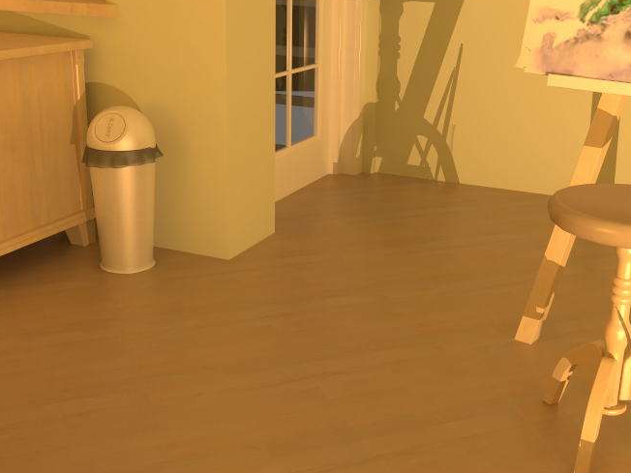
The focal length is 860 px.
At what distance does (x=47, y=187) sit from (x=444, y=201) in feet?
5.48

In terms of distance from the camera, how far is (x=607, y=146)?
2241mm

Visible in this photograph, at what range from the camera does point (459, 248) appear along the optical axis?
3.14 meters

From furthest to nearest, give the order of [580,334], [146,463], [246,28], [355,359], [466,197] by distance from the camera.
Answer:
1. [466,197]
2. [246,28]
3. [580,334]
4. [355,359]
5. [146,463]

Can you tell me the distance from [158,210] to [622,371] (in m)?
1.75

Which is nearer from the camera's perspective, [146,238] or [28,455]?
[28,455]

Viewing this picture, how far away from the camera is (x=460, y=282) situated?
2810 millimetres

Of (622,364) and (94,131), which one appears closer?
(622,364)

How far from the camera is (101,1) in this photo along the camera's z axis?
9.82ft

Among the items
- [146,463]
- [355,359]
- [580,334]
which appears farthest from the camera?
[580,334]

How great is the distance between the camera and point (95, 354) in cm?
229

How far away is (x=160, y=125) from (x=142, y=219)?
35 centimetres

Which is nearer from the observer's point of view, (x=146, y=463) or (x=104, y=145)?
(x=146, y=463)

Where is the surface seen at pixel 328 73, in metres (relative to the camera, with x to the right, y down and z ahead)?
(0.06, -0.75, 3.97)

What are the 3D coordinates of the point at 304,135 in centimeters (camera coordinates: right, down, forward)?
(-5, -45, 387)

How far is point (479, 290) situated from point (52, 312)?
51.6 inches

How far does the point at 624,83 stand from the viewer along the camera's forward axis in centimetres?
209

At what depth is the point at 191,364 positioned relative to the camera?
2242mm

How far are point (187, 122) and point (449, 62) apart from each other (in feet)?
4.88

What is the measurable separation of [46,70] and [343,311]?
1245 mm

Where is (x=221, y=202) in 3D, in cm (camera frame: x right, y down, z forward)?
(-32, -12, 293)

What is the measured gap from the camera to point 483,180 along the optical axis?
3.97 meters

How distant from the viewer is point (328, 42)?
3.92m
